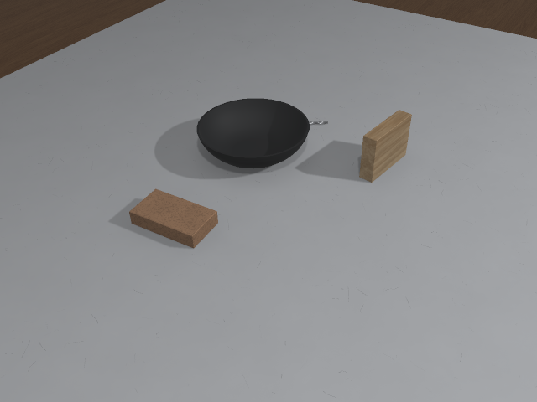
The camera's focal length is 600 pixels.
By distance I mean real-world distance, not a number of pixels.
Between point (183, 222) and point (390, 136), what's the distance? 308 mm.
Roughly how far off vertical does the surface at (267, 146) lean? 90 deg.
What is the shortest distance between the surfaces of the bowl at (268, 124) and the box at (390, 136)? 83 mm.
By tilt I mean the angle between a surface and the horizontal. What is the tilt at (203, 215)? 0 deg.
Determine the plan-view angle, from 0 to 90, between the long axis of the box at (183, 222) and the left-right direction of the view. 30 deg.
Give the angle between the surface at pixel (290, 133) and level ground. 43 deg.
